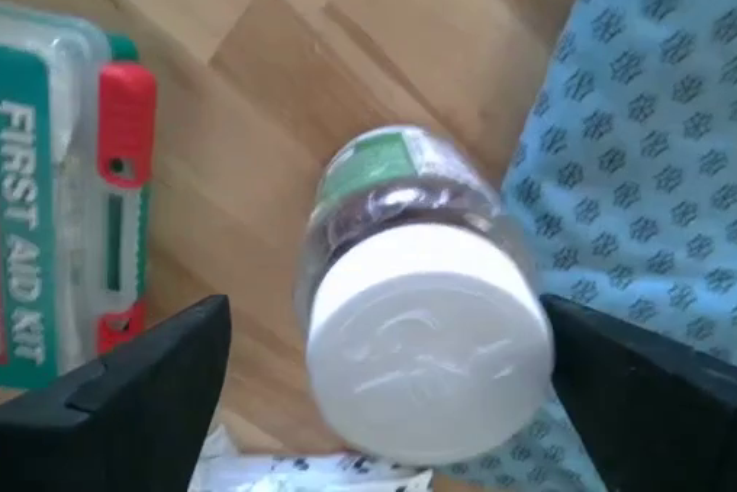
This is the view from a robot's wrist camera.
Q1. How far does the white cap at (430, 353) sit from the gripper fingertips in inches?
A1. roughly 0.8 inches

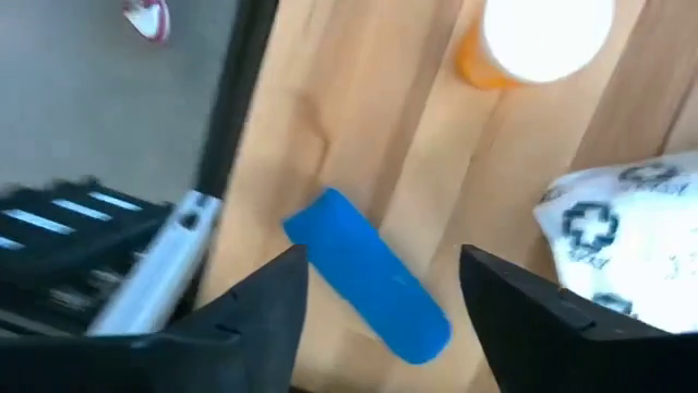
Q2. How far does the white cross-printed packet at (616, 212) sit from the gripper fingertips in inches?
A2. roughly 4.5 inches

